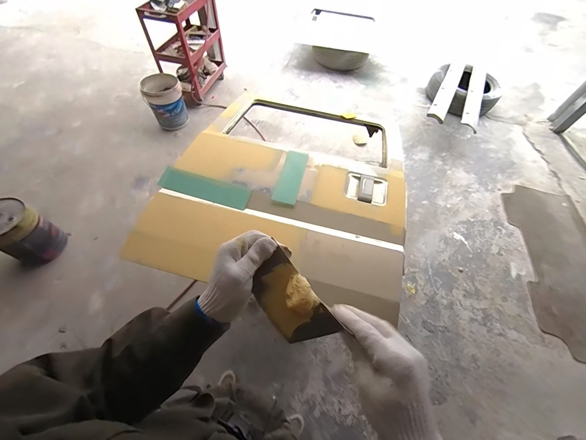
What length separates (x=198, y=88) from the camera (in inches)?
86.89

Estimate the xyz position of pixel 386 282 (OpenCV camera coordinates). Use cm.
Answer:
(31.6, 21.1, 83.4)

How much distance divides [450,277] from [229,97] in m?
2.487

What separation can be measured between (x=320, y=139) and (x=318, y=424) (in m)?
1.955

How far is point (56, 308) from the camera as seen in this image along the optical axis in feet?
4.726

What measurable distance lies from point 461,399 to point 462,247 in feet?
2.881

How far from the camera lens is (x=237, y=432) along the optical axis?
15.53 inches

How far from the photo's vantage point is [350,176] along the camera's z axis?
3.588 ft

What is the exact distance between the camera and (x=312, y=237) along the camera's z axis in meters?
0.942

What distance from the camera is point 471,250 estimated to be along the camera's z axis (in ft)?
5.346

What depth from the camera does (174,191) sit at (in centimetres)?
100.5

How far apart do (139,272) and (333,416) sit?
4.433 ft

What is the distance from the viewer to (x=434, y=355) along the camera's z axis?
1.270 m

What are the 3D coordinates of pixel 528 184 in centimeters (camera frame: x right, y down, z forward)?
(183.1, -27.5, 191.8)

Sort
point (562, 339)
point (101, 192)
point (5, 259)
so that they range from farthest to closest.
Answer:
point (101, 192) → point (5, 259) → point (562, 339)

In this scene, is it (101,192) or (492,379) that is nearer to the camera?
(492,379)

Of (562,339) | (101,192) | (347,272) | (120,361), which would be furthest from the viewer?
(101,192)

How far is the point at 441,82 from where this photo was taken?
7.304 feet

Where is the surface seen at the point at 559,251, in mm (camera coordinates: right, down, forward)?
(1629, 194, 1508)

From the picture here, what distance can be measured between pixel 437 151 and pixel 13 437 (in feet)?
8.275

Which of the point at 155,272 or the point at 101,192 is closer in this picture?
the point at 155,272

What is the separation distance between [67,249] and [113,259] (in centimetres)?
31.9

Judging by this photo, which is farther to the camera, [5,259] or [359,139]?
[359,139]
